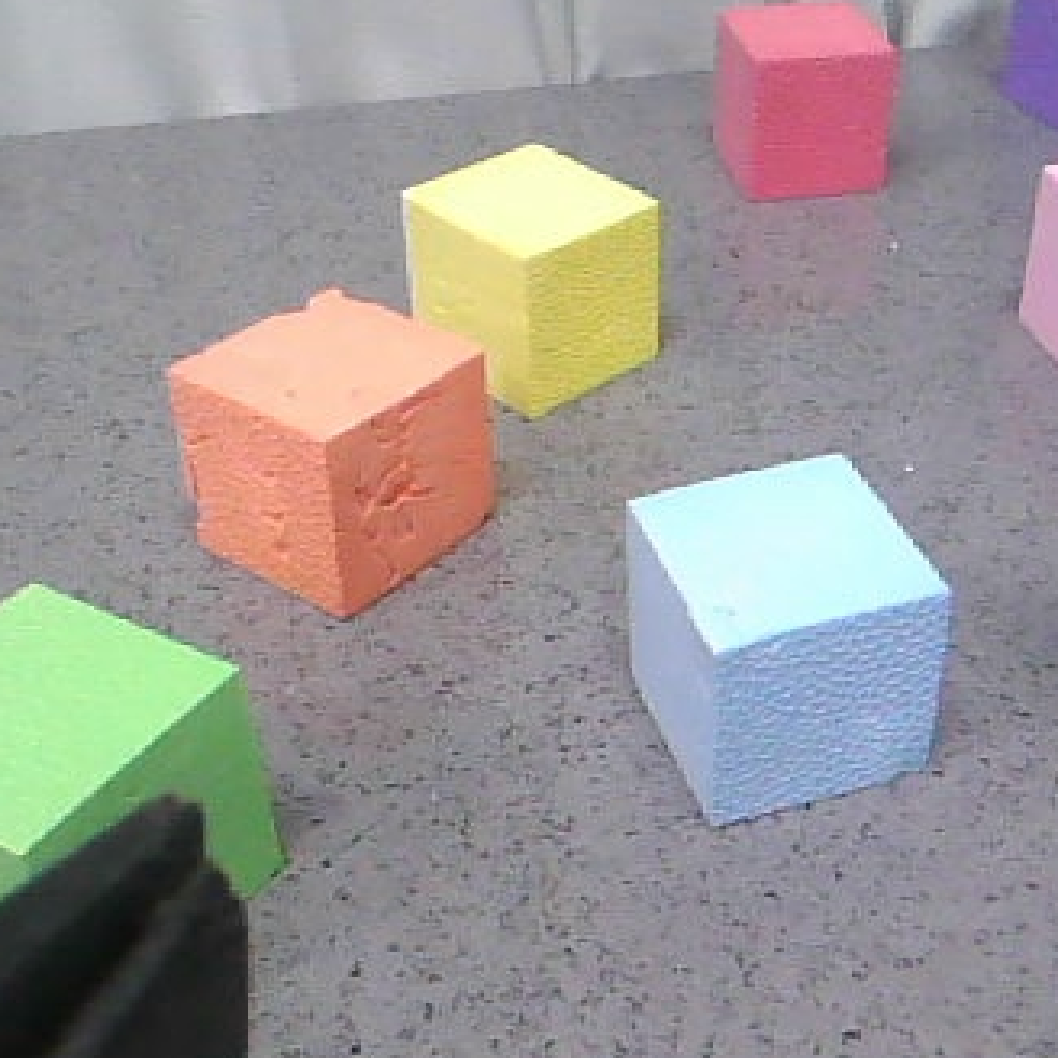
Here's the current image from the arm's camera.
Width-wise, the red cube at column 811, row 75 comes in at 73 millimetres.
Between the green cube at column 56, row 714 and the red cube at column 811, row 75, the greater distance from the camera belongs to the red cube.
